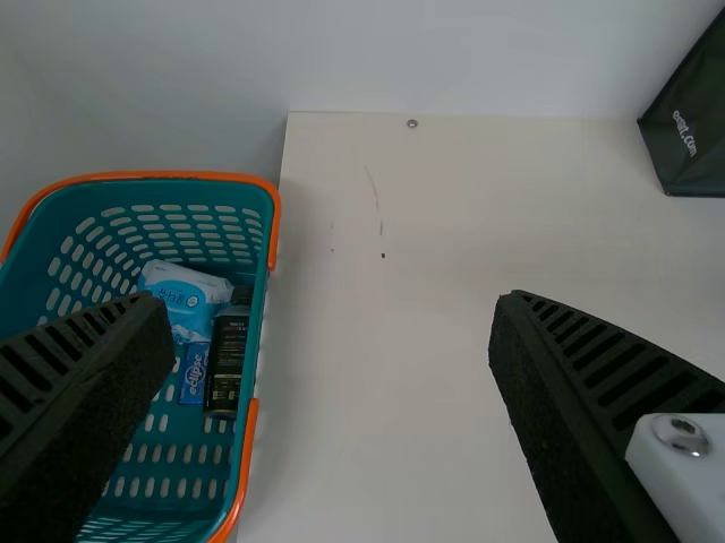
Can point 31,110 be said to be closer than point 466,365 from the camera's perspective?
No

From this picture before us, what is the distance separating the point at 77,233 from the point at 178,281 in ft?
0.426

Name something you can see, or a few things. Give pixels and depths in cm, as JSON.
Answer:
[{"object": "blue box", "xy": [194, 375], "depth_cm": 55.2}, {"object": "dark bottle", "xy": [228, 362], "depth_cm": 51.9}, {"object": "wipes packet", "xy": [187, 296], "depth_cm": 58.2}]

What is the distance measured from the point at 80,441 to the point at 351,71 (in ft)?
1.777

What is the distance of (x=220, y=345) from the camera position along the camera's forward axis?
0.531m

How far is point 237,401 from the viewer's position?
498 mm

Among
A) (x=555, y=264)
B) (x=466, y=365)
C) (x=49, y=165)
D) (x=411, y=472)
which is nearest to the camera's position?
(x=411, y=472)

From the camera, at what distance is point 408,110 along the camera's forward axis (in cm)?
59.5

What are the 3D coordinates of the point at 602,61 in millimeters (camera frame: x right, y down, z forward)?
(287, -244, 524)

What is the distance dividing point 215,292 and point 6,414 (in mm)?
535

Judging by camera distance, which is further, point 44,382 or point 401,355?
point 401,355

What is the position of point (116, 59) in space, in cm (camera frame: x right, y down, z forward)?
(-30.4, -25.3, 53.9)

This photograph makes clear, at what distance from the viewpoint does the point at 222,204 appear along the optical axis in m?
0.530

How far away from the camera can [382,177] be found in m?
0.551

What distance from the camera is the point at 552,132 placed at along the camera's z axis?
1.930 feet

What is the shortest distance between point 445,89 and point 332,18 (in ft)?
0.551

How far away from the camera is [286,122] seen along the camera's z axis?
0.621m

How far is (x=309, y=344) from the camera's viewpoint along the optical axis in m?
0.453
